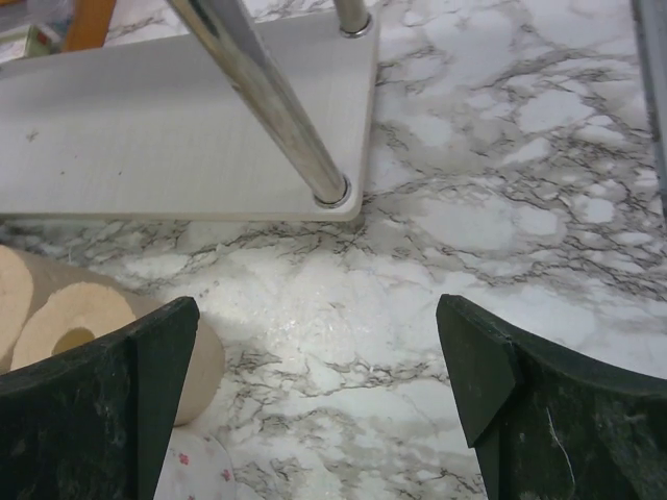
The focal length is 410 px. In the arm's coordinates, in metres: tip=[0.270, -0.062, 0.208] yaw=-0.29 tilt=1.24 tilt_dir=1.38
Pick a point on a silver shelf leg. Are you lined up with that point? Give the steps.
Silver shelf leg: pixel (221, 23)
Where the gripper would land, going straight down: (397, 354)
Error right in the image ≈ -0.027 m
Error up in the image ≈ 0.105 m
Image right, in the arm's axes = (cos(yaw), sin(yaw)) = (cos(-0.29), sin(-0.29)) = (0.958, -0.286)
Image up, in the arm's axes = (-sin(yaw), cos(yaw)) = (0.286, 0.958)
Move = error right × image right + error up × image up = -0.027 × (0.958, -0.286) + 0.105 × (0.286, 0.958) = (0.004, 0.108) m
Target = tip + move = (0.270, -0.062) + (0.004, 0.108) = (0.274, 0.046) m
Distance to move = √(0.004² + 0.108²) = 0.108 m
Lined up (within 0.02 m)? 0.108 ≥ 0.02, so no
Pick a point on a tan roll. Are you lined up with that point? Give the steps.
Tan roll: pixel (84, 311)
Where the gripper would land, going straight down: (397, 354)
Error right in the image ≈ -0.208 m
Error up in the image ≈ 0.029 m
Image right, in the arm's axes = (cos(yaw), sin(yaw)) = (cos(-0.29), sin(-0.29)) = (0.958, -0.286)
Image up, in the arm's axes = (-sin(yaw), cos(yaw)) = (0.286, 0.958)
Move = error right × image right + error up × image up = -0.208 × (0.958, -0.286) + 0.029 × (0.286, 0.958) = (-0.191, 0.087) m
Target = tip + move = (0.270, -0.062) + (-0.191, 0.087) = (0.079, 0.025) m
Distance to move = √((-0.191)² + 0.087²) = 0.210 m
Lined up (within 0.02 m)? 0.210 ≥ 0.02, so no
